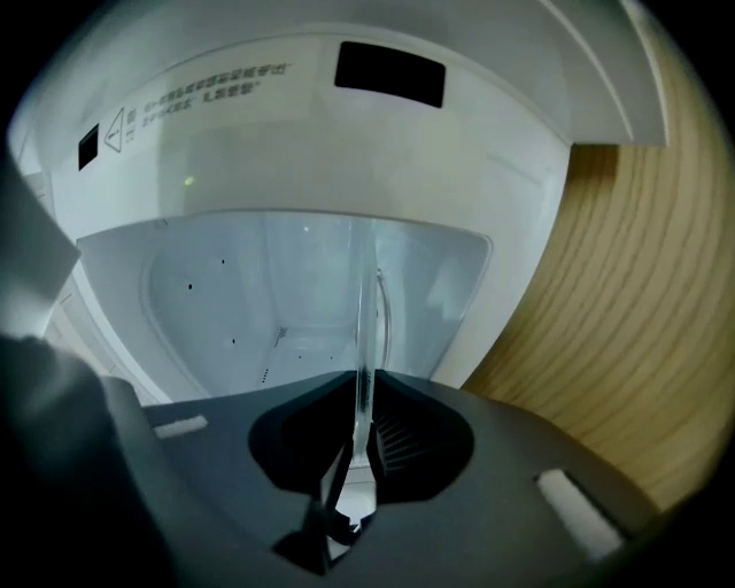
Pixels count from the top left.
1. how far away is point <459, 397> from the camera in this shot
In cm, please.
Roughly 6.7 cm.
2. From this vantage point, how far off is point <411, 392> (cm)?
Looks like 7.4 cm.
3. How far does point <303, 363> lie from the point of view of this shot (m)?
It's roughly 0.306 m from the lens.
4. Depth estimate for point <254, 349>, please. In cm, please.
I'd estimate 25.3 cm.
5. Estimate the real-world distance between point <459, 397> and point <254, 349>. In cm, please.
Approximately 30.2 cm.
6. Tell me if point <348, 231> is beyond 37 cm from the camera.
No.
